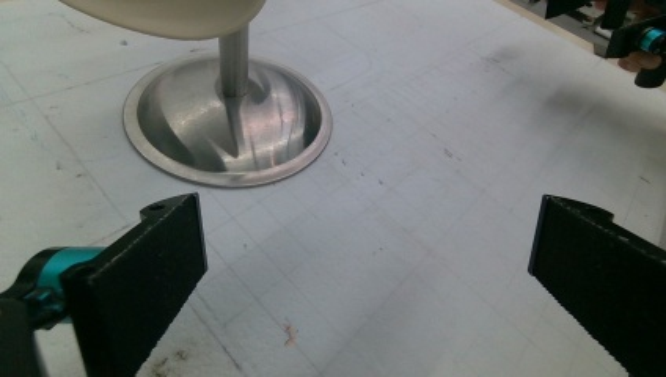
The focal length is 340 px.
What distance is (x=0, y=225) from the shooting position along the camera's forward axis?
170mm

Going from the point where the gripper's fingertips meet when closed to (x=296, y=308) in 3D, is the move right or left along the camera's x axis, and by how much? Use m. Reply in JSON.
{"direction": "left", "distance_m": 0.029}

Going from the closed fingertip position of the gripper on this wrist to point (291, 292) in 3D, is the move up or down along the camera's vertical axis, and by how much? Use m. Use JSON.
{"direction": "down", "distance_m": 0.048}

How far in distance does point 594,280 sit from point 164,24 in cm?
14.8

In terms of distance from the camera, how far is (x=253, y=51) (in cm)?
31.1

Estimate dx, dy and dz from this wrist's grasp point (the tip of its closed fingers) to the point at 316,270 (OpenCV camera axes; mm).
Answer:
(-19, 39, 78)

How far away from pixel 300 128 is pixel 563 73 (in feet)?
1.193

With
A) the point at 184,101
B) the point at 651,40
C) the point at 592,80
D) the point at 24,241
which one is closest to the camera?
the point at 24,241

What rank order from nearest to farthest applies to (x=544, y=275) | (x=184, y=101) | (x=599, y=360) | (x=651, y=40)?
(x=544, y=275) → (x=599, y=360) → (x=184, y=101) → (x=651, y=40)

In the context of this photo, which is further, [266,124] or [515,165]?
[515,165]

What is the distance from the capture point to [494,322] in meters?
0.194

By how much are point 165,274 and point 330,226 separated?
5.57 inches

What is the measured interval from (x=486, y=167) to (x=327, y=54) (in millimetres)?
182

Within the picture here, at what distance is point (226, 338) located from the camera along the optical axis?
16.0 centimetres

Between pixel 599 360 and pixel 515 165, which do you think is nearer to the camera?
pixel 599 360

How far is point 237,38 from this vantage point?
0.678ft

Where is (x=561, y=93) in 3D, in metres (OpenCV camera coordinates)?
(0.260, -0.108, 0.386)

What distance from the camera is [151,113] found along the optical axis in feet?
0.759

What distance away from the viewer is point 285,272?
0.186 meters

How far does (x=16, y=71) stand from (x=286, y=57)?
19.8cm

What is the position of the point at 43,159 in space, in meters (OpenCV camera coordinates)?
(-0.170, -0.017, 0.198)

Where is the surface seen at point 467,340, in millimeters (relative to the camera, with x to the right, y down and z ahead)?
(73, 82, 184)

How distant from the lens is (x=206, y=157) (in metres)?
0.218

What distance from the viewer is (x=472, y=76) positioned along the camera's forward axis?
36.6 centimetres

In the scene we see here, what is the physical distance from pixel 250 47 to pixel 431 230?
0.750 ft

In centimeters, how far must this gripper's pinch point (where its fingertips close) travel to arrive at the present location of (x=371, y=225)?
10.7

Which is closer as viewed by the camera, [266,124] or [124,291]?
[124,291]
